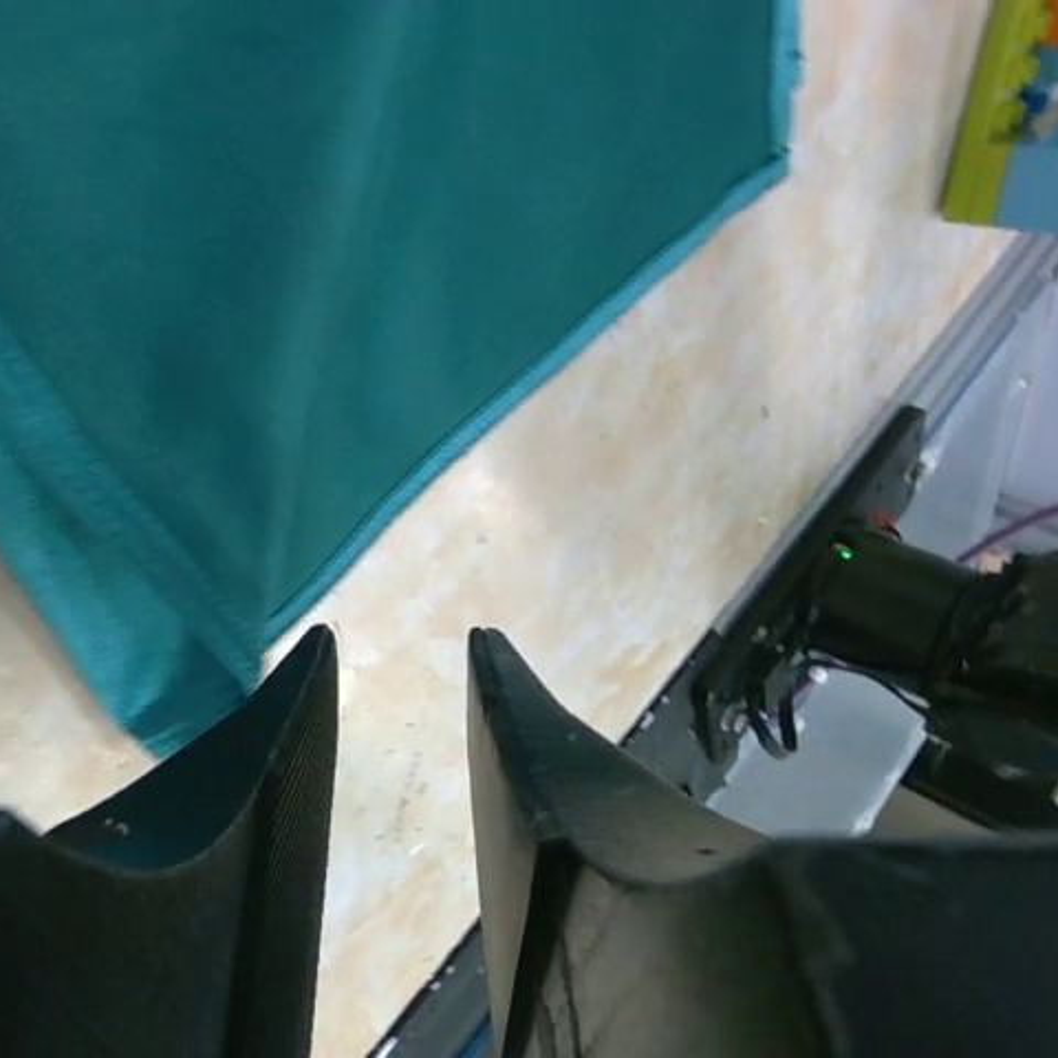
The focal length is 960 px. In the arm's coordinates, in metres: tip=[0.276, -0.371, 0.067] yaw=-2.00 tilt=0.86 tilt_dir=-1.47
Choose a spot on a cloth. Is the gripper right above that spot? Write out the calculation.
Cloth: at (210, 241)
Where the gripper would land: (239, 559)
Error right in the image ~ 0.002 m
Error up in the image ~ 0.057 m
Image right, in the arm's axes = (cos(yaw), sin(yaw)) = (cos(-2.00), sin(-2.00)) = (-0.416, -0.909)
Image up, in the arm's axes = (-sin(yaw), cos(yaw)) = (0.909, -0.416)
Move = error right * image right + error up * image up = 0.002 * (-0.416, -0.909) + 0.057 * (0.909, -0.416) = (0.051, -0.026) m
New position = tip + move = (0.276, -0.371) + (0.051, -0.026) = (0.327, -0.397) m
Distance to move = sqrt(0.051**2 + (-0.026)**2) = 0.057 m
Lined up (within 0.02 m)? 0.057 >= 0.02, so no
